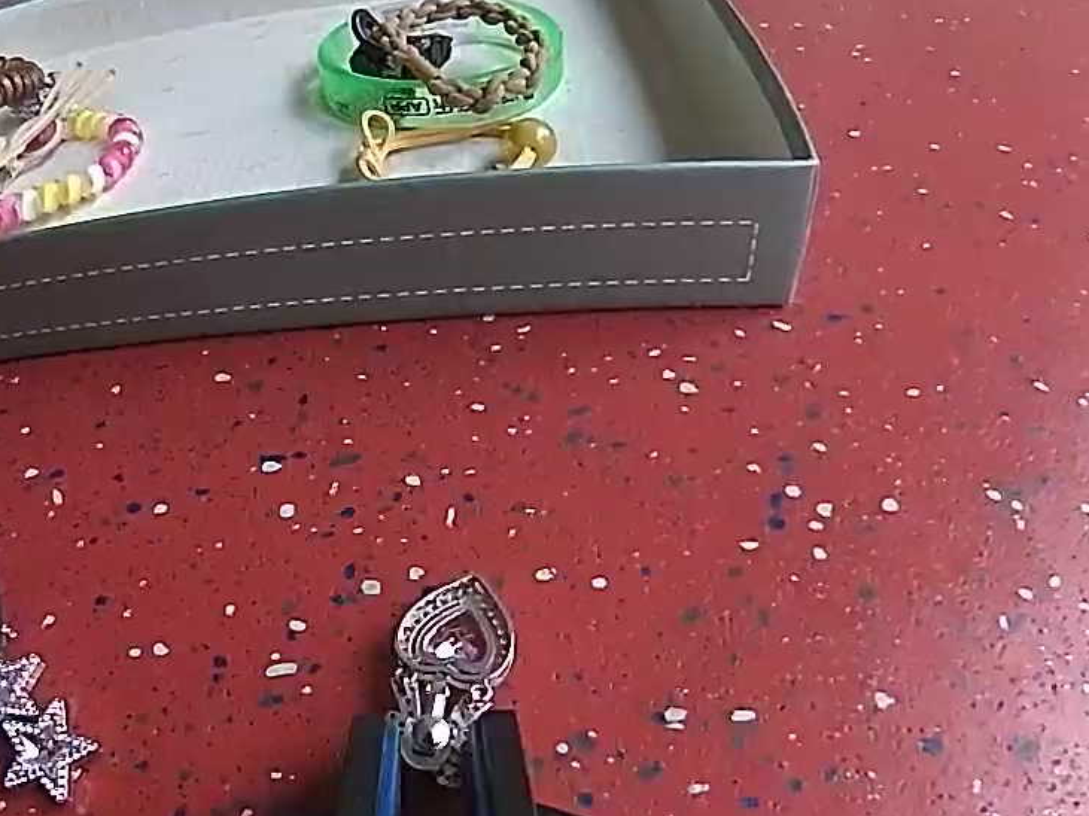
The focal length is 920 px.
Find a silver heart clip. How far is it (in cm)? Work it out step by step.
Position in the image: (453, 654)
Endpoints: (392, 646), (493, 697)
Size in the image = √((493 - 392)² + (697 - 646)²) = 113 px
Physical size ≈ 1.8 cm
Distance = focal length × physical size / size in the image = 920 × 1.8 / 113 = 14.7 cm
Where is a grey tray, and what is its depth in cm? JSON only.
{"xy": [240, 311], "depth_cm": 19.1}
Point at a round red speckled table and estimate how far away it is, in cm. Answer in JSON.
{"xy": [1045, 542], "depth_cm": 14.0}
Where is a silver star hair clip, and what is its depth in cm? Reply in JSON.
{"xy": [32, 728], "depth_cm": 13.9}
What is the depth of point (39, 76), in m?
0.28
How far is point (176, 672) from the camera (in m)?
0.15
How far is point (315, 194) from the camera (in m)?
0.17
